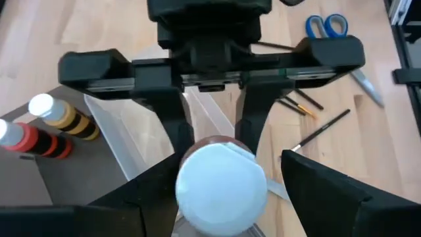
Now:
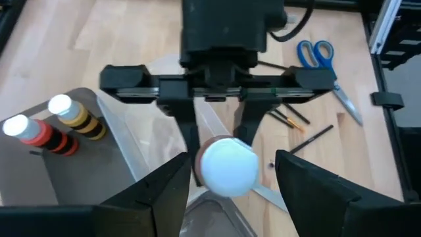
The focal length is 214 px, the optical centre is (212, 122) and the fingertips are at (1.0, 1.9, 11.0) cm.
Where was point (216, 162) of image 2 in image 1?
[201, 174]
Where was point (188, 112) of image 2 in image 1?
[174, 107]
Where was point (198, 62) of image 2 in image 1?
[183, 40]
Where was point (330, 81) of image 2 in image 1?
[359, 53]
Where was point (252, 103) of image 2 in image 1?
[256, 90]
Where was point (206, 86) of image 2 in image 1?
[197, 72]
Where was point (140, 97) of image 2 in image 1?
[117, 90]
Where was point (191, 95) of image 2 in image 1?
[177, 84]
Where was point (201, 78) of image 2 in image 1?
[187, 60]
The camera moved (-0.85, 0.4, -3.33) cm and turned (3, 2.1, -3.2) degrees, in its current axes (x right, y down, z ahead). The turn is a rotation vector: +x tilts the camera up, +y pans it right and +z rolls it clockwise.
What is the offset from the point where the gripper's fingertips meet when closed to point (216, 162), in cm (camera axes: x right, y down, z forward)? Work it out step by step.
Same point in image 1: (201, 174)
Lens distortion: small
With the camera's turn undone = (201, 174) rotated by (-3, -2.1, 3.2) degrees = (190, 185)
Shift in x = 190 - 216 = -26 px
Pixels from centre = 190 - 212 = -22 px
Depth = (focal length * move right - pixels from centre * move ahead) / shift = (214 * (-0.85) - (-22) * (-3.33)) / (-26) = (-181.9 - 73.26) / (-26) = -255.16 / (-26) = 9.8 cm
Right of the camera = (x - centre x) * depth / focal length = (216 - 212) * 9.8 / 214 = 0.2 cm
Down from the camera = (y - centre y) * depth / focal length = (162 - 122) * 9.8 / 214 = 1.8 cm
Offset = (right, down, depth) - fingertips = (0.2, 1.8, 9.8) - (1.0, 1.9, 11.0) = (-0.8, -0.1, -1.2) cm
Is that point where the fingertips would close? yes
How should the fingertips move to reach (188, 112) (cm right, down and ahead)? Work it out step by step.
Same point in image 1: (174, 107)
Lens distortion: small
With the camera's turn undone = (174, 107) rotated by (-3, -2.1, 3.2) degrees = (167, 116)
Shift in x = 167 - 188 = -21 px
Pixels from centre = 167 - 212 = -45 px
Depth = (focal length * move right - pixels from centre * move ahead) / shift = (214 * (-0.85) - (-45) * (-3.33)) / (-21) = (-181.9 - 149.85) / (-21) = -331.75 / (-21) = 15.8 cm
Right of the camera = (x - centre x) * depth / focal length = (188 - 212) * 15.8 / 214 = -1.8 cm
Down from the camera = (y - centre y) * depth / focal length = (112 - 122) * 15.8 / 214 = -0.7 cm
Offset = (right, down, depth) - fingertips = (-1.8, -0.7, 15.8) - (1.0, 1.9, 11.0) = (-2.8, -2.6, 4.8) cm
Is that point where the fingertips would close? no
